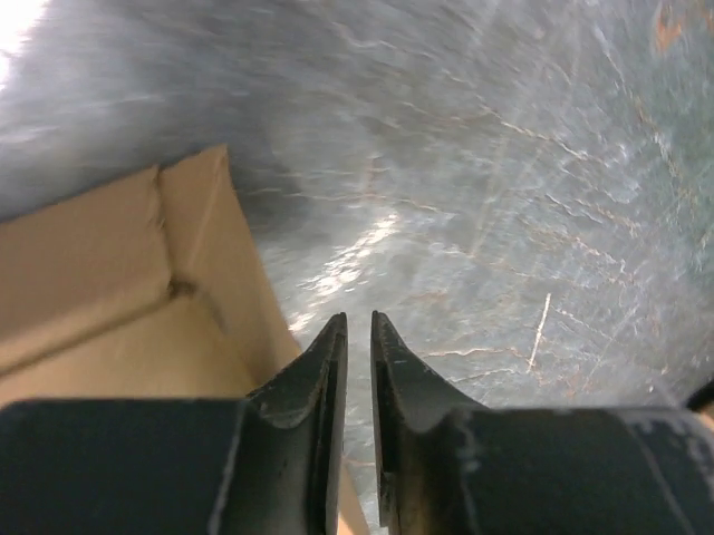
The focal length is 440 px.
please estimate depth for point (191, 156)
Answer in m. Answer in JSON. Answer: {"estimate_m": 0.131}
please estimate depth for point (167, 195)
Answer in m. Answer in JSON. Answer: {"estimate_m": 0.132}
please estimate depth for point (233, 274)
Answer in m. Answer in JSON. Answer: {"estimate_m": 0.148}
